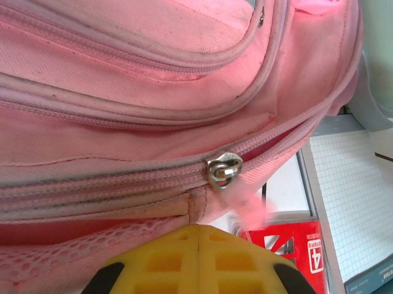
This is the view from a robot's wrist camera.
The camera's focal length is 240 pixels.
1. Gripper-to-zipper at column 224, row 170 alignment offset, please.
9 mm to the right and 25 mm up
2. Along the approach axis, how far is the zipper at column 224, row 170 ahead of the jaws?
9 mm
